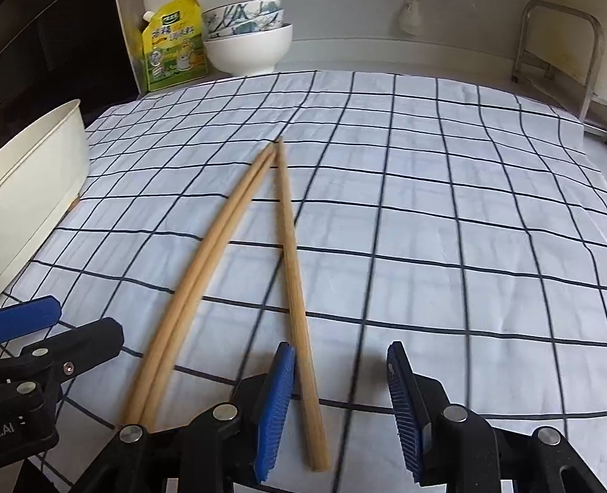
**At what distance from the camera does pixel column 256, row 86 appear (millimetres)? Leave out the unit.**
352

**At what distance from the camera does pixel column 291, row 477 appear (millimetres)? Leave out the unit.**
90

**At what distance from the camera does pixel column 356, row 156 appear (millimetres)? Leave out the unit.**
227

**At what distance from the camera does pixel column 510, row 408 appear (millimetres)? Leave out the unit.**
93

